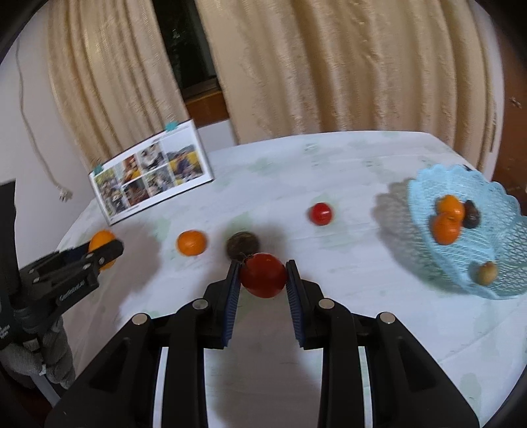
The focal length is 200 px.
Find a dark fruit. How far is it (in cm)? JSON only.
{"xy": [243, 245], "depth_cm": 22.8}
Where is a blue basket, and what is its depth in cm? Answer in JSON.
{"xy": [428, 184], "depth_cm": 19.9}
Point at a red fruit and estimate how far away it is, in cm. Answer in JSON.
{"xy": [263, 275], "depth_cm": 10.9}
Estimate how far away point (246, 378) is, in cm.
13.0
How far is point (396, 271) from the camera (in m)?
0.17
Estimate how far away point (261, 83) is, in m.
0.56
